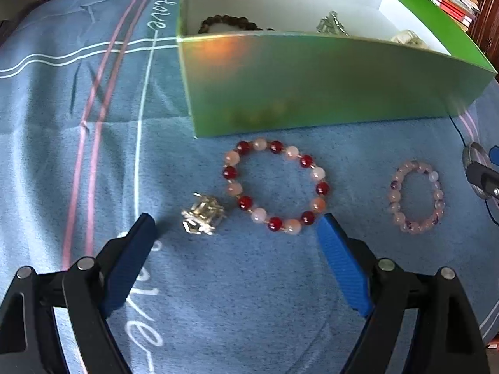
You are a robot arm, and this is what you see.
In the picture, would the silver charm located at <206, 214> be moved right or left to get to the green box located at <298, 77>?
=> Right
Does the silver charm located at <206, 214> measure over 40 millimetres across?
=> No
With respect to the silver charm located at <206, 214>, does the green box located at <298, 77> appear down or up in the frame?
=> Up
